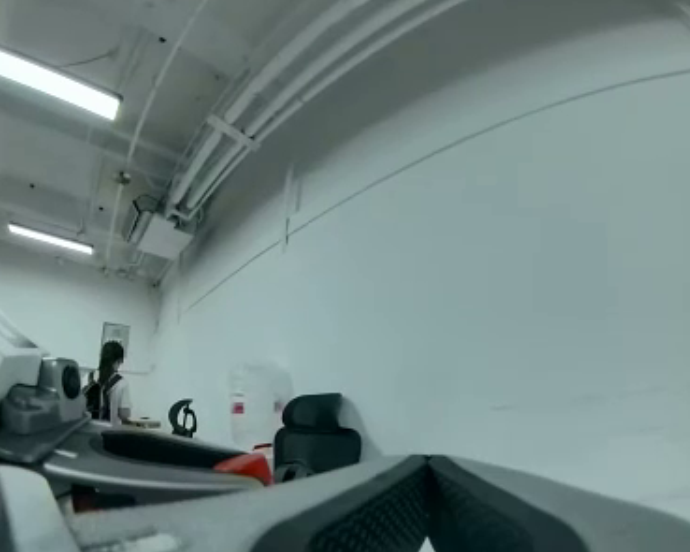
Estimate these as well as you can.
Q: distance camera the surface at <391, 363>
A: 1.05 meters.
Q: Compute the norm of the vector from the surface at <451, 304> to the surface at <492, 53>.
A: 1.34 meters.
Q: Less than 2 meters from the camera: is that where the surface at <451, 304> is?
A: Yes.
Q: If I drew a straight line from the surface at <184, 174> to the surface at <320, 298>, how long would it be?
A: 1.70 meters.
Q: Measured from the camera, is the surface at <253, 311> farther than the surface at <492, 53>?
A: Yes.
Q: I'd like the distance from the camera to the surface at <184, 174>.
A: 2.26 meters.
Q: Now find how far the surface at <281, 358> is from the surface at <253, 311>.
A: 0.52 meters.
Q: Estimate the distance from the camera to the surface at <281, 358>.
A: 1.61 meters.
